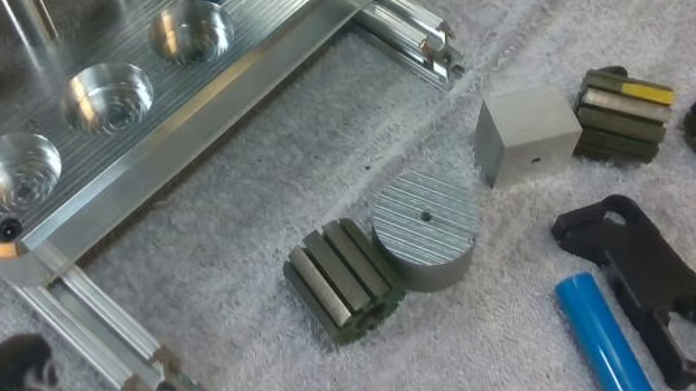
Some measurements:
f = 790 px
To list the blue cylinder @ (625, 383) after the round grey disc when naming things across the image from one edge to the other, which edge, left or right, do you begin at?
left
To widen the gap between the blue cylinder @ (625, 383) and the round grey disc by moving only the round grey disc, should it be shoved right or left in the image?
left
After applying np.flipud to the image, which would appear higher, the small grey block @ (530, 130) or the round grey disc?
the round grey disc
